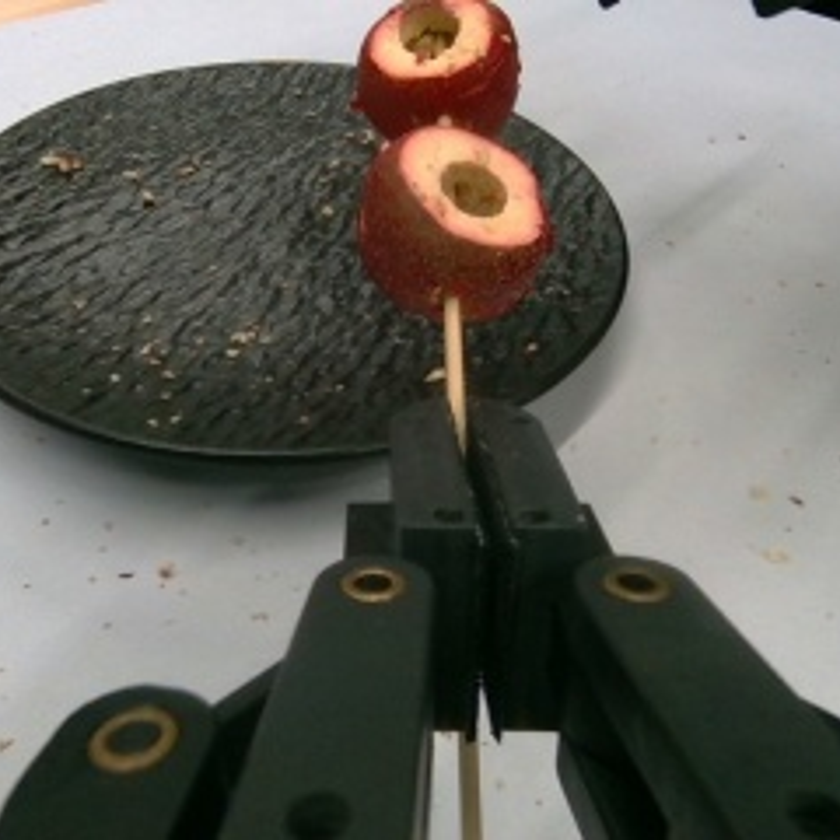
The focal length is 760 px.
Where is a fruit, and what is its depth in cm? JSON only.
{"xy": [439, 61], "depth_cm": 11.9}
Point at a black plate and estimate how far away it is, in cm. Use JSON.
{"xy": [152, 299], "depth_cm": 21.7}
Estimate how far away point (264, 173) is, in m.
0.271
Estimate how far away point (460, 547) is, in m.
0.077
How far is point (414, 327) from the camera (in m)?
0.214
